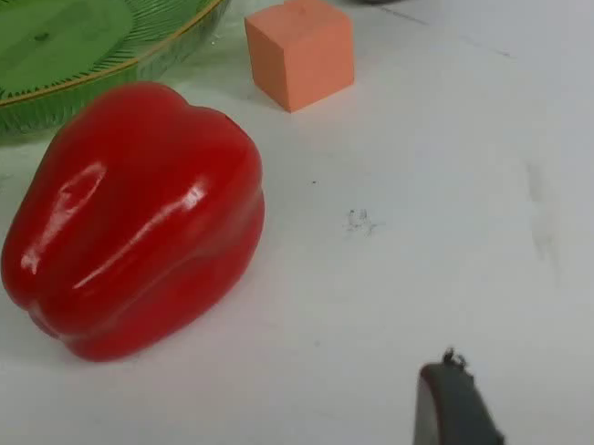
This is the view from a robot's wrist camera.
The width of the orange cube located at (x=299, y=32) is 5 centimeters.
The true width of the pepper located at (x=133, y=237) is 8 centimeters.
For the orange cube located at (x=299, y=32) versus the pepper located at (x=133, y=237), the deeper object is the orange cube.
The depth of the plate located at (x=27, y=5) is 50 centimeters.
